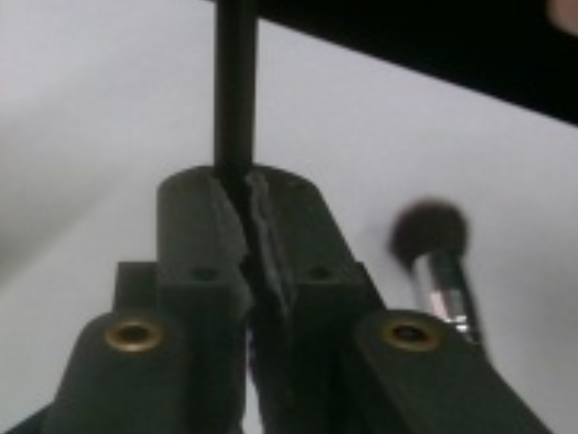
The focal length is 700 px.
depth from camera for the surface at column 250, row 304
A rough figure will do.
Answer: The camera depth at the surface at column 250, row 304 is 85 millimeters.
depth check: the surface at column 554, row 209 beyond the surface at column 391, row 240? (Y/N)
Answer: Y
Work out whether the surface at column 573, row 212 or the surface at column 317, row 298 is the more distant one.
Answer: Between the surface at column 573, row 212 and the surface at column 317, row 298, the object deeper in the scene is the surface at column 573, row 212.
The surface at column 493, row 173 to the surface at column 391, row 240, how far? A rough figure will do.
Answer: A string stretched from the surface at column 493, row 173 to the surface at column 391, row 240 would measure 121 millimeters.
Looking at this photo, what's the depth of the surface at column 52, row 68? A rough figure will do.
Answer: The camera depth at the surface at column 52, row 68 is 388 millimeters.
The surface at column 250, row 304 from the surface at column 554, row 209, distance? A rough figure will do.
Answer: The direct distance between the surface at column 250, row 304 and the surface at column 554, row 209 works out to 349 millimeters.
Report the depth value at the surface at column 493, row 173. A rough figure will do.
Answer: The depth of the surface at column 493, row 173 is 416 millimeters.
